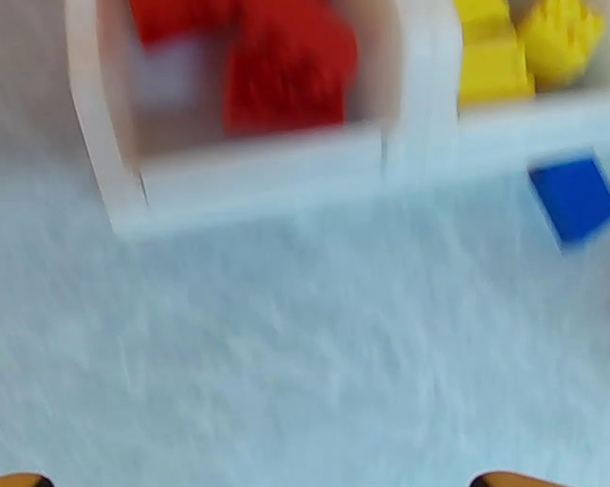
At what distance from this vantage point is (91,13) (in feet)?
0.631

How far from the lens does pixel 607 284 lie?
28.9 cm

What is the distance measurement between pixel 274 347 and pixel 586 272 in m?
0.154

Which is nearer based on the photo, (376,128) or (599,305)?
(376,128)

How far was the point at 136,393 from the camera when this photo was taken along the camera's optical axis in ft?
0.845

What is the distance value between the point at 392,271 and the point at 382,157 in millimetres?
58

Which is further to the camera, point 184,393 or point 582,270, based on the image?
point 582,270

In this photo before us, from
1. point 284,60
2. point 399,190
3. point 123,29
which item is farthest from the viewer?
point 399,190

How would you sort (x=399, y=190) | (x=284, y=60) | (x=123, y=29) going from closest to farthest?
(x=284, y=60)
(x=123, y=29)
(x=399, y=190)

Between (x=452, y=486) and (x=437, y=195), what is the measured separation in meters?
0.133

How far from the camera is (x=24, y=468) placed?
0.812 ft

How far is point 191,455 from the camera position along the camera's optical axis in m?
0.258

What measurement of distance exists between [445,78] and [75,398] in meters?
0.196

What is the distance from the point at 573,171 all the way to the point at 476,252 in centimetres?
6.0

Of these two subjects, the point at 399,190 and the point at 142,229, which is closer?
the point at 142,229

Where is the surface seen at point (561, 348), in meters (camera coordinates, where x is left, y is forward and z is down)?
(-0.122, 0.282, 0.052)

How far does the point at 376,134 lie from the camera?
0.233 metres

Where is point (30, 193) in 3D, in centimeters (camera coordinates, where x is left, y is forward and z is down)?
(11.9, 26.0, -2.0)

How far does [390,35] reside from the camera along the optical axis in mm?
217

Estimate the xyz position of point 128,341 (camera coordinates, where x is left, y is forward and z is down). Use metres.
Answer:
(0.073, 0.259, 0.042)

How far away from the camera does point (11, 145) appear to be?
10.26 inches

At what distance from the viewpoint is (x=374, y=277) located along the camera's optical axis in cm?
27.5

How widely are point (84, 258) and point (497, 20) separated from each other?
20.6 cm
